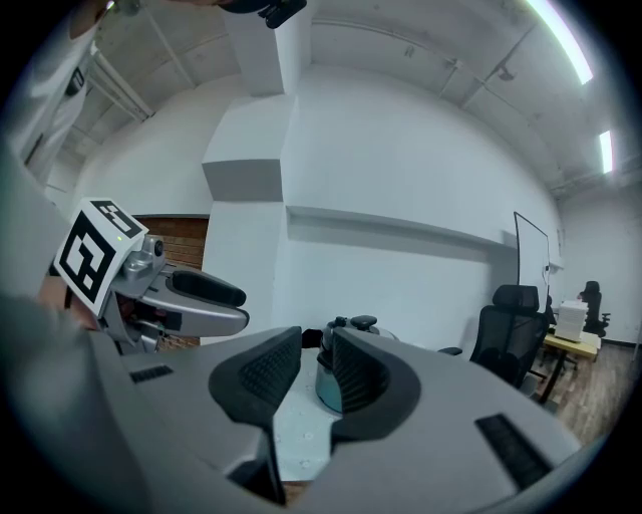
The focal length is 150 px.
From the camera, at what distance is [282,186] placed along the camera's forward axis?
2.120ft

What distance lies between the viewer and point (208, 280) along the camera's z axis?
0.163m

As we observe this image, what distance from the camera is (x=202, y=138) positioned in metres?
0.776

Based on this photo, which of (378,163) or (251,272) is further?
(378,163)

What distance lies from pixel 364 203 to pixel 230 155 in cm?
68.7

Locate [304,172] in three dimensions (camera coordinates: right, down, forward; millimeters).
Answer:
(-84, -429, 743)

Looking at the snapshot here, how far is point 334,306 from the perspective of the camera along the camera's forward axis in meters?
0.841

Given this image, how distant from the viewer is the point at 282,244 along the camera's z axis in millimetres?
748

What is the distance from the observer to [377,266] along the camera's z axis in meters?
0.876

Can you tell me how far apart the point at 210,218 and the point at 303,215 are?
0.510 m

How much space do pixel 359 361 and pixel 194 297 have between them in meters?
0.140

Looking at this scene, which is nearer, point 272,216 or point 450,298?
point 272,216

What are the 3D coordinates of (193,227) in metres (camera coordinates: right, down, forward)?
(-0.875, -0.178, 0.856)

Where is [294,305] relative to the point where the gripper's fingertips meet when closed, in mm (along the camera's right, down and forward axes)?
(-141, 246, 726)

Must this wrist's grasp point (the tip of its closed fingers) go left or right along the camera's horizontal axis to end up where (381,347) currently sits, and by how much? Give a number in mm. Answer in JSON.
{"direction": "right", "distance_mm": 41}

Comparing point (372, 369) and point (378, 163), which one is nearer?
point (372, 369)

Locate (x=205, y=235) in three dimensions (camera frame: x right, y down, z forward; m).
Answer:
(-0.759, -0.118, 0.856)

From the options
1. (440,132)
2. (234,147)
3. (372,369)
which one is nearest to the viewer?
(372,369)

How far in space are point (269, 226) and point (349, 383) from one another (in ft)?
2.268

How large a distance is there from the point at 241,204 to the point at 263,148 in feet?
0.952

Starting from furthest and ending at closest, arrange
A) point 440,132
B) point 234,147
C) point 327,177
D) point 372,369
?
point 440,132
point 327,177
point 234,147
point 372,369

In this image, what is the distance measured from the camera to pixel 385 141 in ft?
2.598

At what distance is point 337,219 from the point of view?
2.904ft

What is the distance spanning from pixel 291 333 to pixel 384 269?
88.3 cm

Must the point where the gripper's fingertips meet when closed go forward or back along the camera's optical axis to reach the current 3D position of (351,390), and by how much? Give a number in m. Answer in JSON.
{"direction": "back", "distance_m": 0.029}

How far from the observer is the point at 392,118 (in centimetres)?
82.1

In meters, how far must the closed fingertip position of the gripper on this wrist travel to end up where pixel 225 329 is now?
0.083
